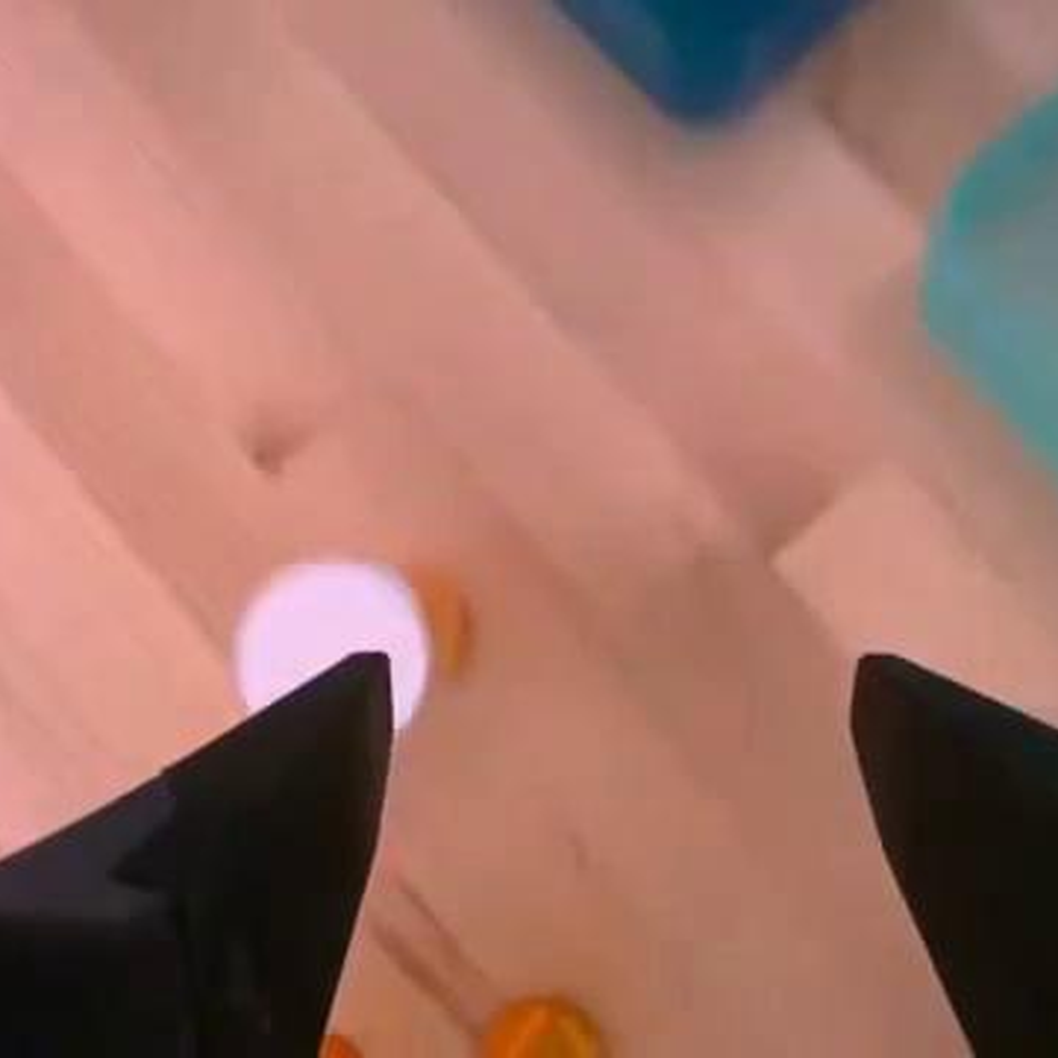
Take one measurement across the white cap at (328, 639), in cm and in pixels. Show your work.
Real size ≈ 4.3 cm
Edge pixels: (236, 629), (429, 651)
Apparent size = √((429 - 236)² + (651 - 629)²) = 194 px
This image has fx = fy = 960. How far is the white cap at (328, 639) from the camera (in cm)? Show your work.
Depth = focal length × real size / apparent size = 960 × 4.3 / 194 = 21.3 cm
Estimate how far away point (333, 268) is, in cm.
27.8
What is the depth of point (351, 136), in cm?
27.9
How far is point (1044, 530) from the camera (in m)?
0.249
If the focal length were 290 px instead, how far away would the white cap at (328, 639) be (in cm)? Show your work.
Depth = focal length × real size / apparent size = 290 × 4.3 / 194 = 6.4 cm
